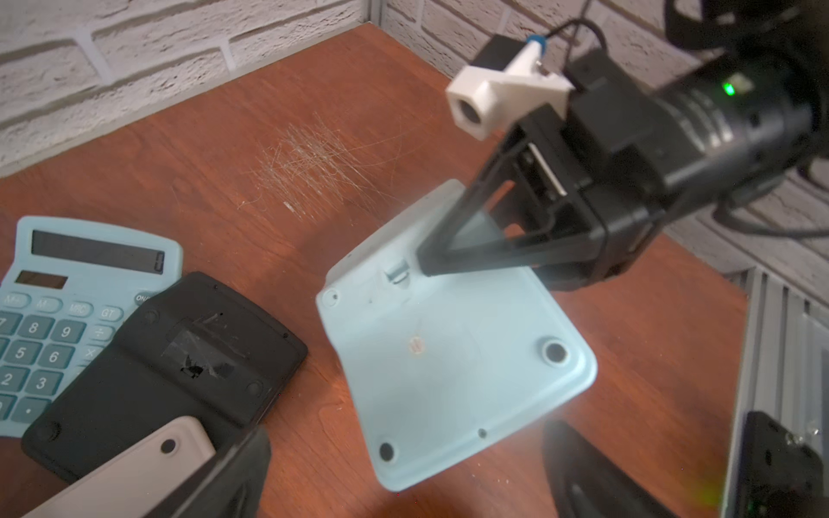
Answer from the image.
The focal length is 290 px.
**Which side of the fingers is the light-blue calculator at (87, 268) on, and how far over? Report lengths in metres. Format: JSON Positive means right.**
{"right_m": -0.251}

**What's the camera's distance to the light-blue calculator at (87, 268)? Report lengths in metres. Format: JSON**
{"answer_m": 0.227}

